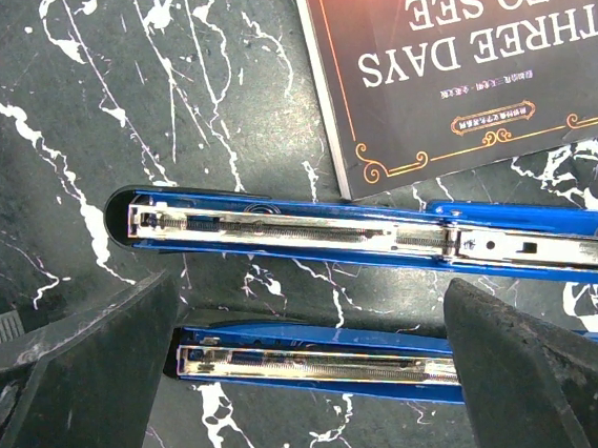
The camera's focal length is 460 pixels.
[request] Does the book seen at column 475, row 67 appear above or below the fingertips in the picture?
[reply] Above
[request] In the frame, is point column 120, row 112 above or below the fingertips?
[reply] Above
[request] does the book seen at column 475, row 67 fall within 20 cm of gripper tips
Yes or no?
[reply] Yes
